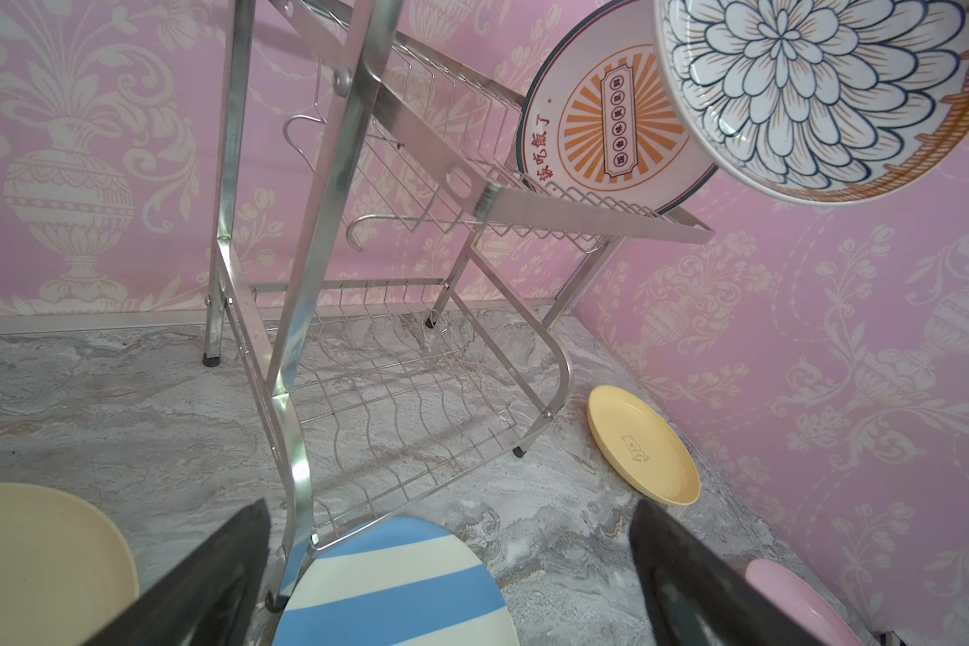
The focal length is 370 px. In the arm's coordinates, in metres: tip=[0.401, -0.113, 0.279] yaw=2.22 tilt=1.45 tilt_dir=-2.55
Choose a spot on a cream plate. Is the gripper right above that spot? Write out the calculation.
Cream plate: at (10, 556)
Where the gripper would land: below the image
Error right in the image ~ -0.182 m
Error up in the image ~ 0.064 m
Image right, in the arm's axes = (cos(yaw), sin(yaw)) = (cos(2.22), sin(2.22)) = (-0.605, 0.797)
Image up, in the arm's axes = (-sin(yaw), cos(yaw)) = (-0.797, -0.605)
Move = error right * image right + error up * image up = -0.182 * (-0.605, 0.797) + 0.064 * (-0.797, -0.605) = (0.059, -0.184) m
Goal = tip + move = (0.401, -0.113) + (0.059, -0.184) = (0.460, -0.297) m
Length of the move = sqrt(0.059**2 + (-0.184)**2) = 0.193 m
Lined up (within 0.02 m)? 0.193 >= 0.02, so no
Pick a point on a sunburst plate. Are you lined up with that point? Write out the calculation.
Sunburst plate: at (612, 133)
Where the gripper would land: below the image
Error right in the image ~ 0.137 m
Error up in the image ~ 0.331 m
Image right, in the arm's axes = (cos(yaw), sin(yaw)) = (cos(2.22), sin(2.22)) = (-0.605, 0.797)
Image up, in the arm's axes = (-sin(yaw), cos(yaw)) = (-0.797, -0.605)
Move = error right * image right + error up * image up = 0.137 * (-0.605, 0.797) + 0.331 * (-0.797, -0.605) = (-0.347, -0.091) m
Goal = tip + move = (0.401, -0.113) + (-0.347, -0.091) = (0.054, -0.204) m
Length of the move = sqrt((-0.347)**2 + (-0.091)**2) = 0.359 m
Lined up (within 0.02 m)? 0.359 >= 0.02, so no
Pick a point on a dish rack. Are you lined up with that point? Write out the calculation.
Dish rack: at (554, 204)
Where the gripper would land: below the image
Error right in the image ~ 0.016 m
Error up in the image ~ 0.083 m
Image right, in the arm's axes = (cos(yaw), sin(yaw)) = (cos(2.22), sin(2.22)) = (-0.605, 0.797)
Image up, in the arm's axes = (-sin(yaw), cos(yaw)) = (-0.797, -0.605)
Move = error right * image right + error up * image up = 0.016 * (-0.605, 0.797) + 0.083 * (-0.797, -0.605) = (-0.076, -0.037) m
Goal = tip + move = (0.401, -0.113) + (-0.076, -0.037) = (0.325, -0.150) m
Length of the move = sqrt((-0.076)**2 + (-0.037)**2) = 0.085 m
Lined up (within 0.02 m)? 0.085 >= 0.02, so no
